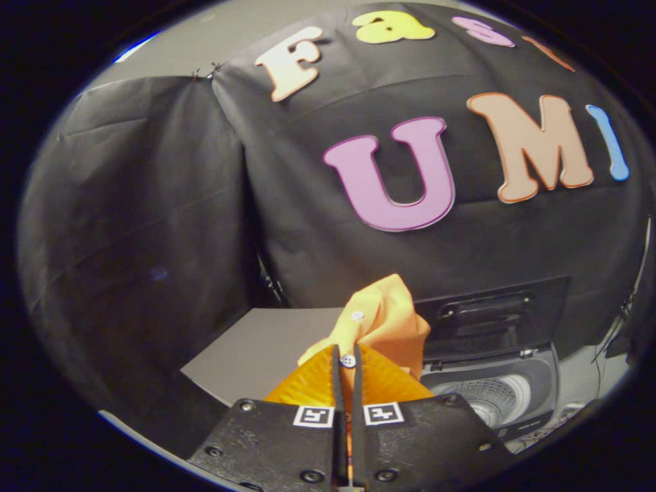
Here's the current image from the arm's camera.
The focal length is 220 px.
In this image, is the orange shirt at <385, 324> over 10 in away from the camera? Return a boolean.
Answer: False
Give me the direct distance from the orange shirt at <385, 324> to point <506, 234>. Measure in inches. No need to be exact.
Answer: 19
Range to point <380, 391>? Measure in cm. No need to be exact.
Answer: 8
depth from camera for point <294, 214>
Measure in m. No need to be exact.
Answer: 0.65
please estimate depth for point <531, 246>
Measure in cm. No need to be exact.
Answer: 39
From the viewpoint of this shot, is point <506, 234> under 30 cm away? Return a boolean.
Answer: False
